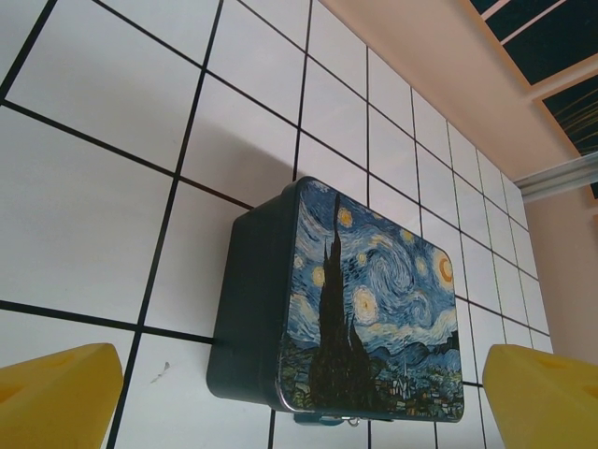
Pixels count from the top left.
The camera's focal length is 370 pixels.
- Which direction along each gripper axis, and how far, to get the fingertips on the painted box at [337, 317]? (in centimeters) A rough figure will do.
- Shift 2 cm to the right, 6 cm down and 9 cm forward.
